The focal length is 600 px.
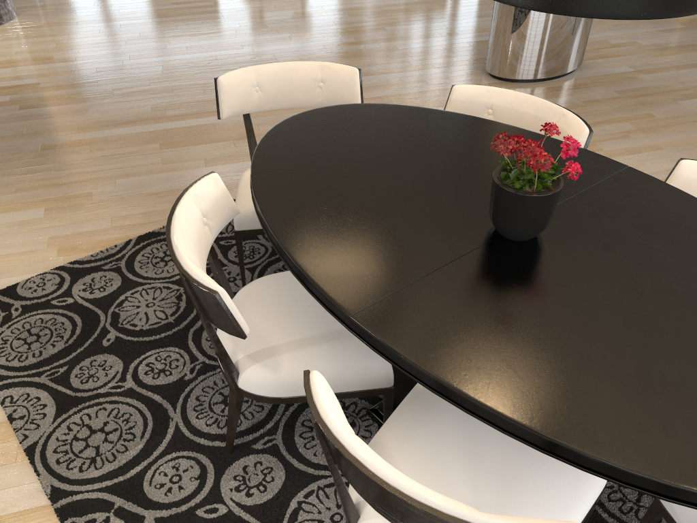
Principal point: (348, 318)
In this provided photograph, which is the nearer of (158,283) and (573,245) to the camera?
(573,245)

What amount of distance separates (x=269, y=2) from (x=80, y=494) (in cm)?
570

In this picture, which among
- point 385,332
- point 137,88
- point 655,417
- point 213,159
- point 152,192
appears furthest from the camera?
point 137,88

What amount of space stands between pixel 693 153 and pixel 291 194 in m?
3.01

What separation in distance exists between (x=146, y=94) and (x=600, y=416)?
165 inches

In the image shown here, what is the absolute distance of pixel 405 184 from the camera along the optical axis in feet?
6.31

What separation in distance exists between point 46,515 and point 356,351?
112cm

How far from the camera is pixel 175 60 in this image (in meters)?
4.92

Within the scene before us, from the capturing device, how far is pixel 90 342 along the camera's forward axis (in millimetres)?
2462

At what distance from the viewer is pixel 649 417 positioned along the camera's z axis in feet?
4.02

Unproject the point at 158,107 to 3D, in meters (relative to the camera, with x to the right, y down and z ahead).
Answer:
(-1.34, -1.49, 4.23)

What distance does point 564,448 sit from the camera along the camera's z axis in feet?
3.88

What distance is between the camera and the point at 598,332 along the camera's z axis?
4.63 feet

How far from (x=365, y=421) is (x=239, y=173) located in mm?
1967

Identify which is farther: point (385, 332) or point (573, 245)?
point (573, 245)

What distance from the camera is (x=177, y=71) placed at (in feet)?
15.6

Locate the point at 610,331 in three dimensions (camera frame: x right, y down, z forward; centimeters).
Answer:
(62, 3, 141)

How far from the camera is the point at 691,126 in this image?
157 inches

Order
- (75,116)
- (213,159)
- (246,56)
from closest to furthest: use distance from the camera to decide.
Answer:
(213,159) → (75,116) → (246,56)

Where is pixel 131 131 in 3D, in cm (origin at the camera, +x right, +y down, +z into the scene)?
(-143, -124, 396)

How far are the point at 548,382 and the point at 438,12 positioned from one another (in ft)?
18.4

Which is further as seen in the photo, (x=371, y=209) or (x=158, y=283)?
(x=158, y=283)

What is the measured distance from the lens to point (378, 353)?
1.42 m
